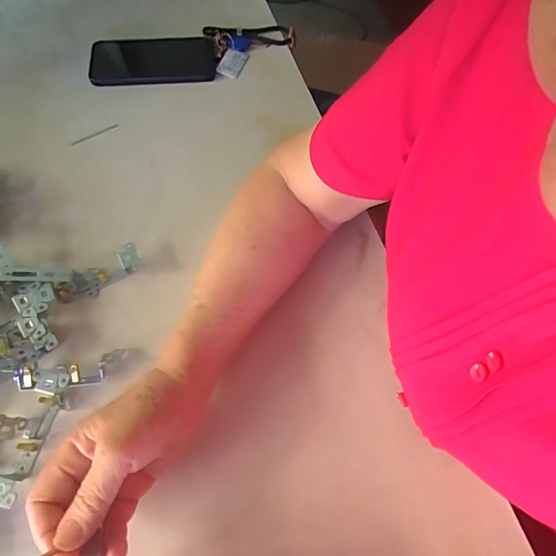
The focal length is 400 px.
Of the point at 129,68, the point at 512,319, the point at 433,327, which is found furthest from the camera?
the point at 129,68

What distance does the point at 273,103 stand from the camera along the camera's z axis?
0.534 m

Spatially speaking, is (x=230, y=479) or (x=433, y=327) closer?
(x=433, y=327)

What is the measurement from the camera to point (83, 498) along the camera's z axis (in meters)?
0.261

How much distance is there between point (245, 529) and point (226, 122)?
0.462 m

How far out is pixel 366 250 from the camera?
1.455 ft

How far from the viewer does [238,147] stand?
1.757ft

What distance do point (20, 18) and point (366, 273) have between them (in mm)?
497

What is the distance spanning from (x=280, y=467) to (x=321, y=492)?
0.133ft

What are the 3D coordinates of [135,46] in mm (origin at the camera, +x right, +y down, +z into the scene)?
(-204, -330, 568)

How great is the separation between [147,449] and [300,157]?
0.885 ft

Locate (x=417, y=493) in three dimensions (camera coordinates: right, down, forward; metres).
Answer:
(0.120, 0.185, 0.342)

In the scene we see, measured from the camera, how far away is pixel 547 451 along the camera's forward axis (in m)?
0.218

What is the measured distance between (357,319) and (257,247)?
131 mm

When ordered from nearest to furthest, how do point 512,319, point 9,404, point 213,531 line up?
point 512,319 → point 213,531 → point 9,404

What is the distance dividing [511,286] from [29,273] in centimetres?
40.1

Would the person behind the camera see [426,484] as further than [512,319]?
Yes

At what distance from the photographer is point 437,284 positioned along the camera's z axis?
265 mm

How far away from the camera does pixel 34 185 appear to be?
0.443 m

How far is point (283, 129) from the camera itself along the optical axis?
0.541m

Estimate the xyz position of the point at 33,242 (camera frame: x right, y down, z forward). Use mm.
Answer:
(-264, -39, 431)

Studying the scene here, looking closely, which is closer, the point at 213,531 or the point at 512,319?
the point at 512,319

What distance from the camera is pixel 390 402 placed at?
0.373m
